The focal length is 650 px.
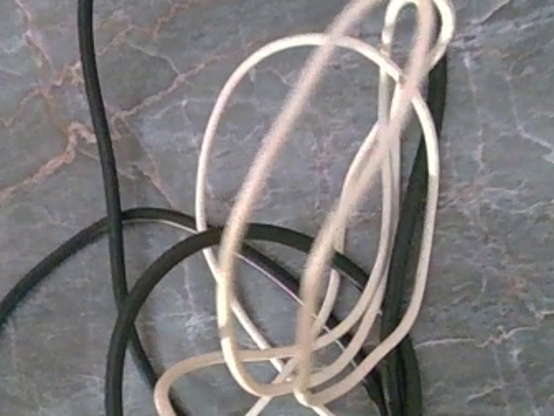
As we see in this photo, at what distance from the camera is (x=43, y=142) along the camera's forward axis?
15.4cm

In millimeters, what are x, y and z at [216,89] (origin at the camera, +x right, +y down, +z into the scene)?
(-13, -25, 141)

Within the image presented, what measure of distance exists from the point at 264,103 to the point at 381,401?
0.065m

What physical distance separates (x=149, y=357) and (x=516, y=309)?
0.076 m

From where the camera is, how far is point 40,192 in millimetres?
153

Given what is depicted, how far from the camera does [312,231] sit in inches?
5.23

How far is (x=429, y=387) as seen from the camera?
12.4 centimetres

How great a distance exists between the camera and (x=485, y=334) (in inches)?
4.80

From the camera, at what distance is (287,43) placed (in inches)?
5.40

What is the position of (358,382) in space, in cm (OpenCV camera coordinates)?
(1.6, 3.4, 12.8)

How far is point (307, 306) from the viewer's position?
12.7 centimetres

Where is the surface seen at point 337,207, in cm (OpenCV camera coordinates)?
(1.2, 0.0, 13.0)

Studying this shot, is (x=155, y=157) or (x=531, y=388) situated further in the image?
(x=155, y=157)

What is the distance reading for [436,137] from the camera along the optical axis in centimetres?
12.5

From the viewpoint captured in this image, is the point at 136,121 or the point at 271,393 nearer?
the point at 271,393

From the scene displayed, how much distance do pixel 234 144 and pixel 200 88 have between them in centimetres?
1.5

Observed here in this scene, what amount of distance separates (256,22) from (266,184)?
35 millimetres

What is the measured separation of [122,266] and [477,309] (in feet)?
0.244

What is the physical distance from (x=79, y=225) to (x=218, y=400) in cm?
5.2

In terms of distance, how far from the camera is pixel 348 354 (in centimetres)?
12.7
